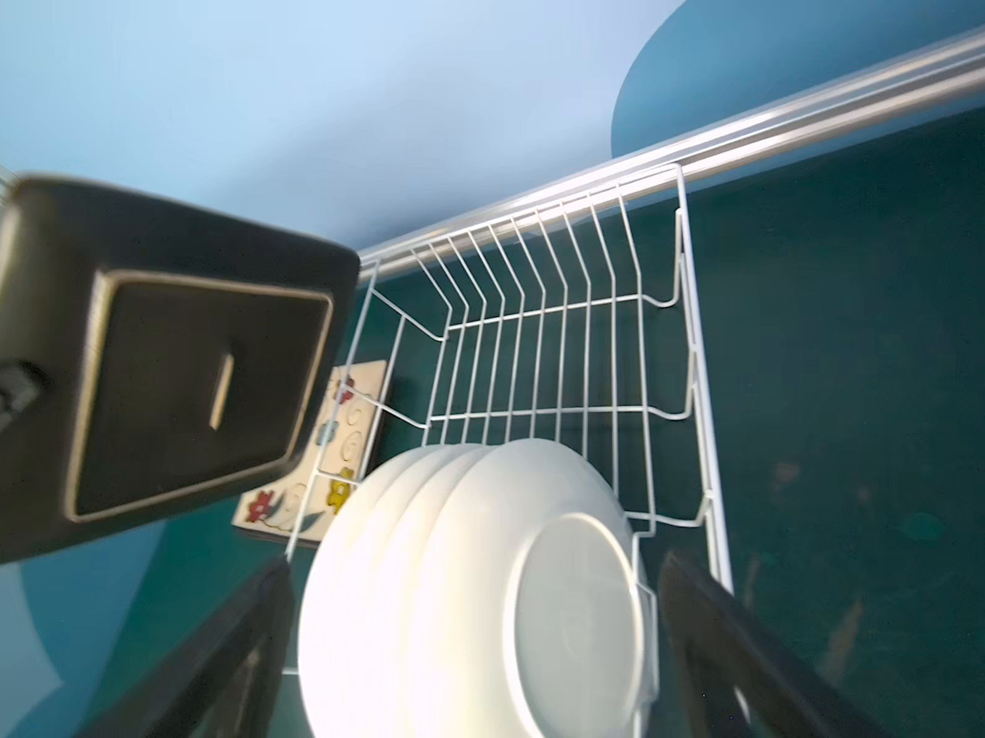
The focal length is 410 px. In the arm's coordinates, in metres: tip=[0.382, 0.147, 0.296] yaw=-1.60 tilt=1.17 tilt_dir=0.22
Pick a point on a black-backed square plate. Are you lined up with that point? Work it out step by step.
Black-backed square plate: pixel (170, 311)
Going straight down, the gripper lands at: (669, 643)
Offset right in the image ≈ -0.181 m
Offset up in the image ≈ 0.137 m
Image right, in the arm's axes = (cos(yaw), sin(yaw)) = (cos(-1.60), sin(-1.60)) = (-0.029, -1.000)
Image up, in the arm's axes = (-sin(yaw), cos(yaw)) = (1.000, -0.029)
Move = offset right × image right + offset up × image up = -0.181 × (-0.029, -1.000) + 0.137 × (1.000, -0.029) = (0.142, 0.177) m
Goal = tip + move = (0.382, 0.147) + (0.142, 0.177) = (0.524, 0.324) m
Length of the move = √(0.142² + 0.177²) = 0.227 m
Lined up (within 0.02 m)? 0.227 ≥ 0.02, so no
